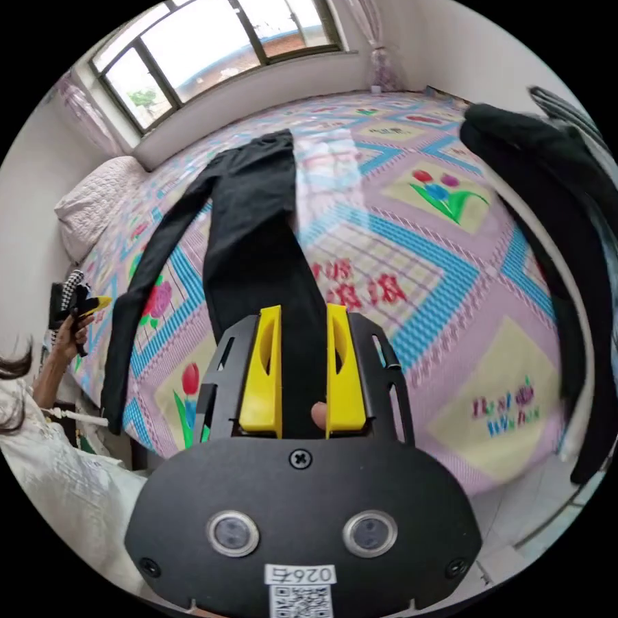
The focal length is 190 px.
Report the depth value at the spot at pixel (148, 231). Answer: 19.6 in.
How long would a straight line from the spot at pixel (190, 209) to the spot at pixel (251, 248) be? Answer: 12.0 in.
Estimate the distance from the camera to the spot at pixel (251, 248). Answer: 11.5 in.
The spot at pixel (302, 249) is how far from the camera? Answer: 11.1 in.
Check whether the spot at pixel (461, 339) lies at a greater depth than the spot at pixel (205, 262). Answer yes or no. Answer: No.
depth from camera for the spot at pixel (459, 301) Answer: 7.4 in.
